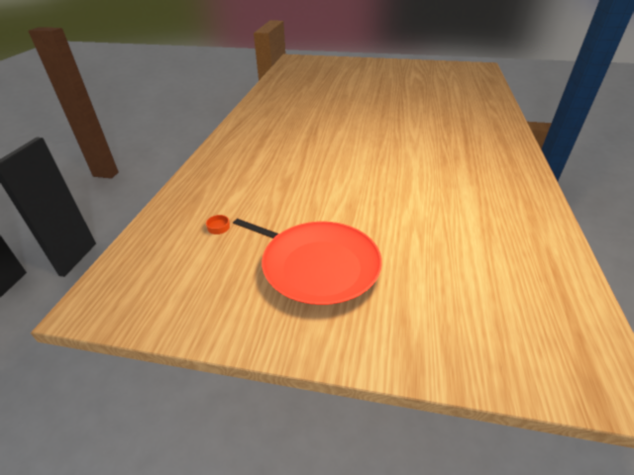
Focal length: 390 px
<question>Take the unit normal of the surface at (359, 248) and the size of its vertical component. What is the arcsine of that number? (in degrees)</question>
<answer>64 deg.</answer>
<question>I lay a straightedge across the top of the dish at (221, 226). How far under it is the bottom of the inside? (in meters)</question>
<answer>0.013 m.</answer>
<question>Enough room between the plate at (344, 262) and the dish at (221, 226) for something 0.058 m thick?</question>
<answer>Yes.</answer>
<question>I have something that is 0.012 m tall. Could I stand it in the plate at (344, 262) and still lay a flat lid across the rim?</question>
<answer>Yes.</answer>
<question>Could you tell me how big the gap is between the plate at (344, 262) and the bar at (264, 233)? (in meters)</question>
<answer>0.019 m.</answer>
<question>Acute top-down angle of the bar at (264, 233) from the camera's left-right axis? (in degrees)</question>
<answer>30 deg.</answer>
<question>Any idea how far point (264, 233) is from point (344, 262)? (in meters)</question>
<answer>0.194 m.</answer>
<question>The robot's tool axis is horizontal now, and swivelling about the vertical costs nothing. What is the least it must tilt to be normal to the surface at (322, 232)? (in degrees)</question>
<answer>59 deg.</answer>
